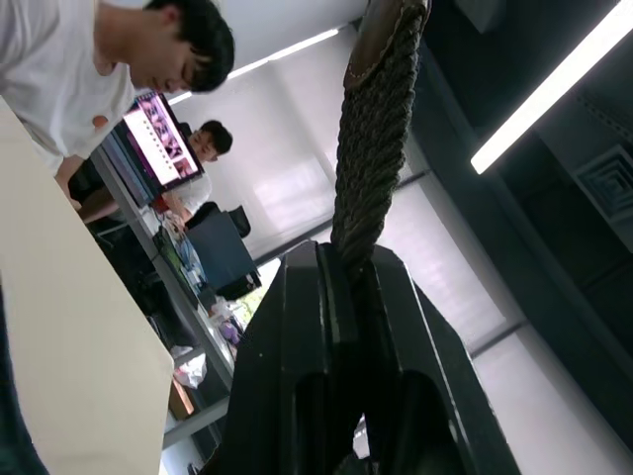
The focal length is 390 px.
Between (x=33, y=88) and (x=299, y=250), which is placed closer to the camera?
(x=299, y=250)

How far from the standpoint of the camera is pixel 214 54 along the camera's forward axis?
96.5 cm

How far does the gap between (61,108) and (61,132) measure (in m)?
0.07

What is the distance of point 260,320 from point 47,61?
1076 mm

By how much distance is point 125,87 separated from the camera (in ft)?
3.53

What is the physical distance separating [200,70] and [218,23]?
0.12 metres

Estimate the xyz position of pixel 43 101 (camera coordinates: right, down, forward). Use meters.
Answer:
(-0.630, -0.317, 0.917)

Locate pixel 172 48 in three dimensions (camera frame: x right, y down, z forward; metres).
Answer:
(-0.339, -0.460, 0.956)

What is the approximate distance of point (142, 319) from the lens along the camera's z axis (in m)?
0.74

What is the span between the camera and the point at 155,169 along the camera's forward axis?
1.54 meters

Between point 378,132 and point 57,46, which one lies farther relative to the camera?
point 57,46

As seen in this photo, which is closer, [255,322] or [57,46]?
[255,322]

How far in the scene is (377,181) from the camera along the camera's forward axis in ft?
0.24

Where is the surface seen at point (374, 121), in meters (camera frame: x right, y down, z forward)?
(0.013, -0.023, 0.078)

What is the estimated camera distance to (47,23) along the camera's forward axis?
83.8 centimetres

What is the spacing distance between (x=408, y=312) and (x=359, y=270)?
15 millimetres

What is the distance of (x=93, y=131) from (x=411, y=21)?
1216 mm

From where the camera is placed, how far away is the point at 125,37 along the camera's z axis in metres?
0.94

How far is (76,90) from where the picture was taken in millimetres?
967

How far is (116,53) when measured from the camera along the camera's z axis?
38.25 inches
